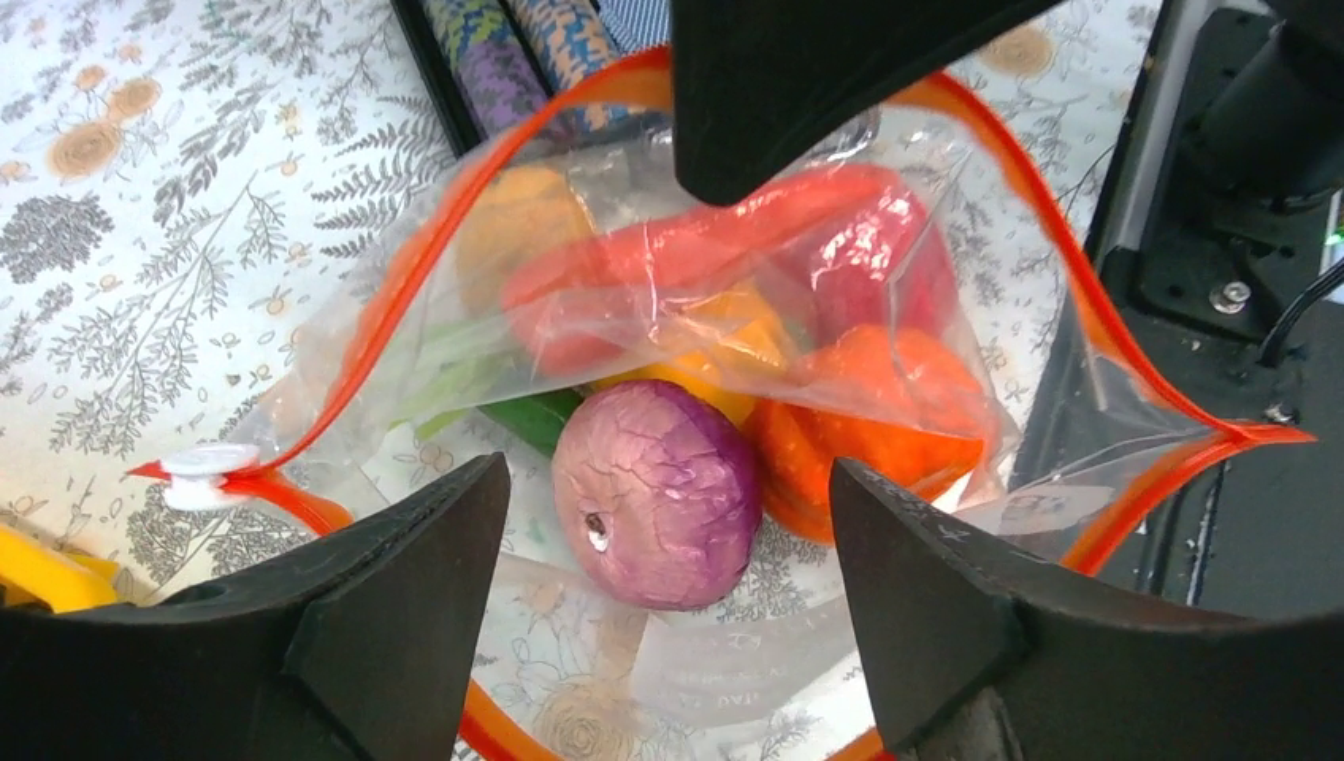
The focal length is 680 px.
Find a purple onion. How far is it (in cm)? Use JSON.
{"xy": [658, 492], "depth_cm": 19.0}
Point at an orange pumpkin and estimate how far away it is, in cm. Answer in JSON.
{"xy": [864, 428], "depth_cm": 19.8}
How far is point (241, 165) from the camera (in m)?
0.38
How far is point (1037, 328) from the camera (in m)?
0.31
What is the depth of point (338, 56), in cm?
40.5
